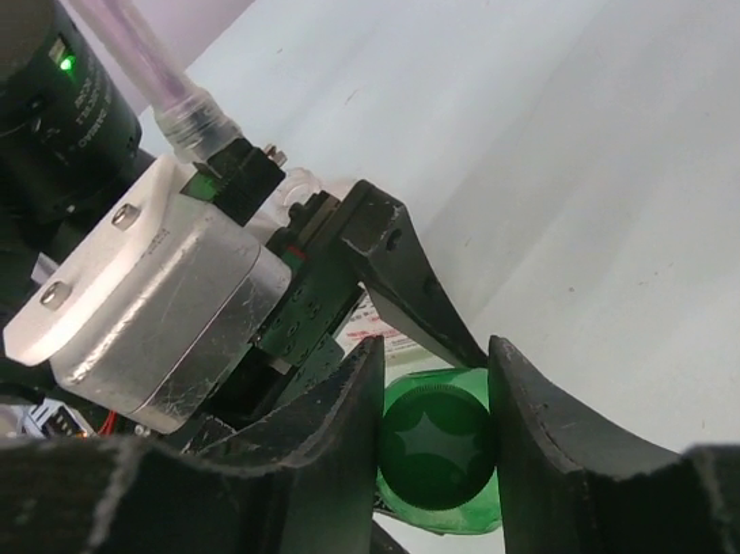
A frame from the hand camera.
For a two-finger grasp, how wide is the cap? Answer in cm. 2.7 centimetres
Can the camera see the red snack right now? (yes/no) no
